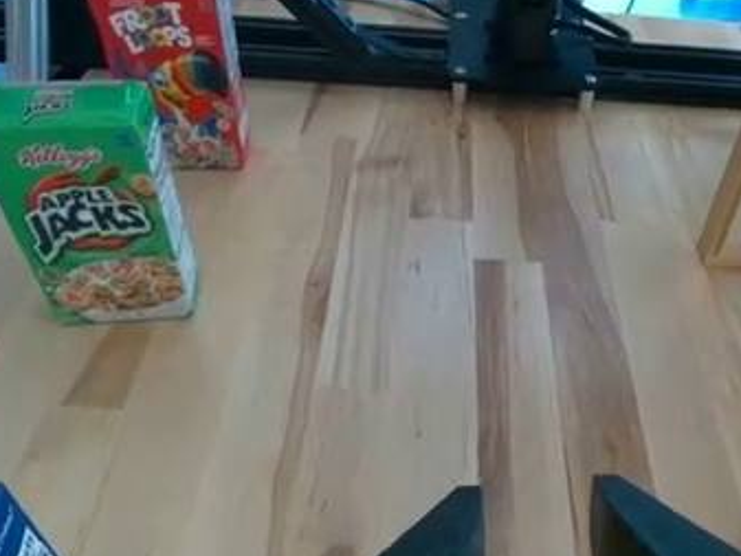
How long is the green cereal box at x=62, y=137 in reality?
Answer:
12.6 centimeters
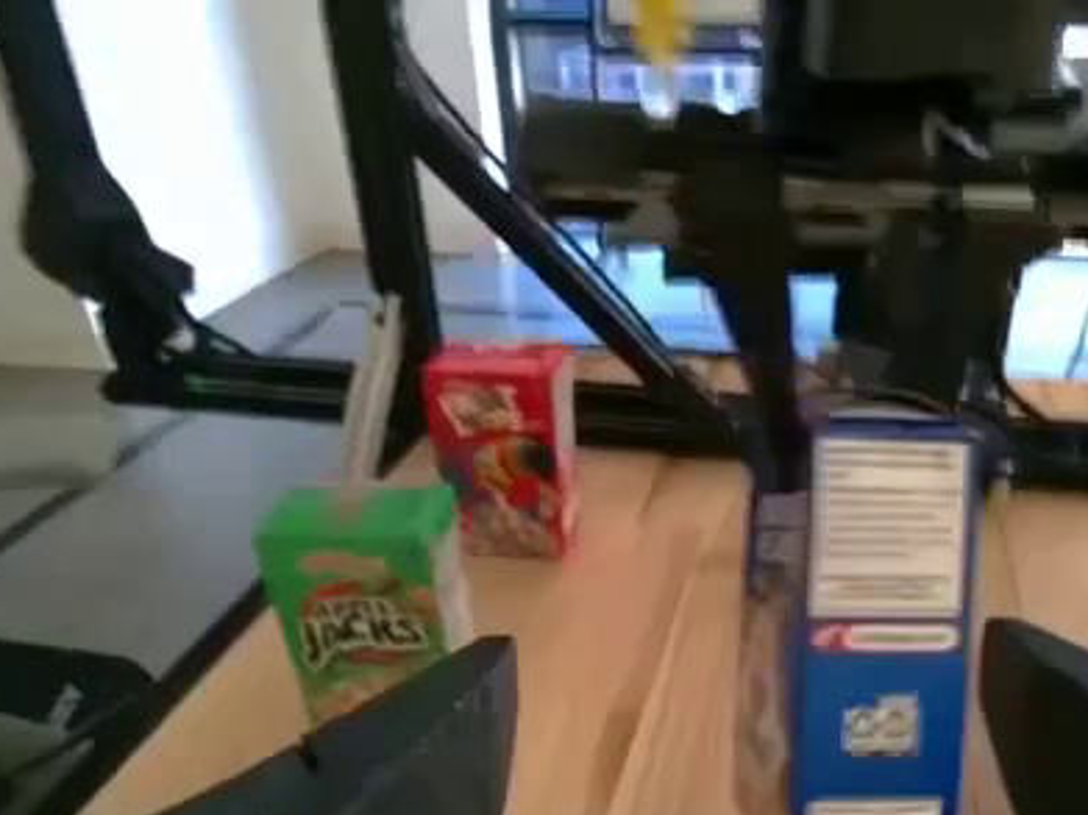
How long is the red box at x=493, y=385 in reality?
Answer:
12.7 centimeters
